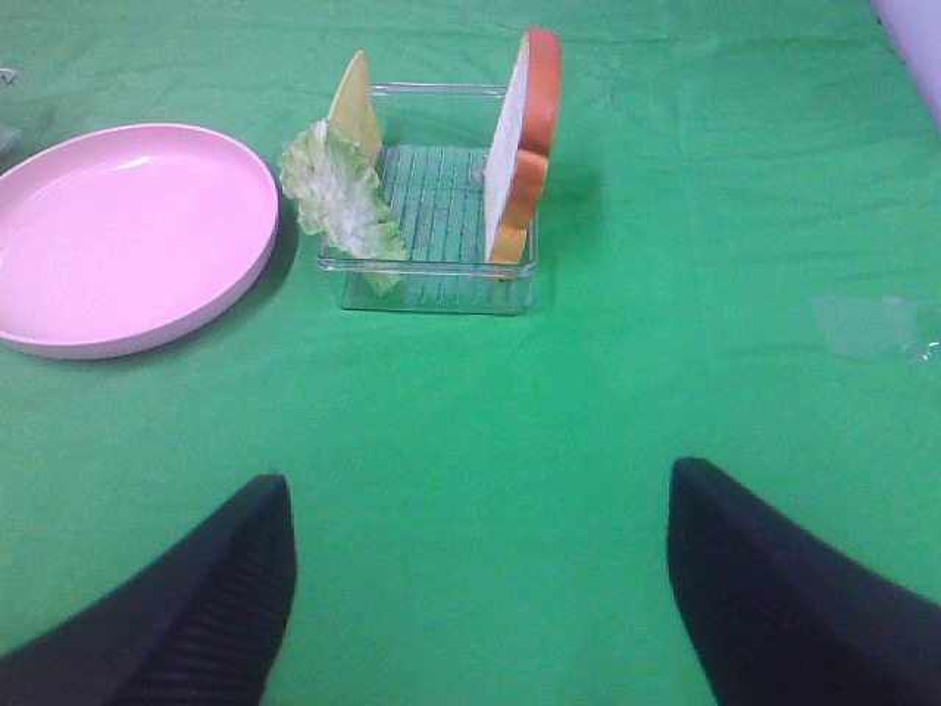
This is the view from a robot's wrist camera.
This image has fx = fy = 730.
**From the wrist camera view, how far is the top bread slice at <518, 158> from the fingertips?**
32.0cm.

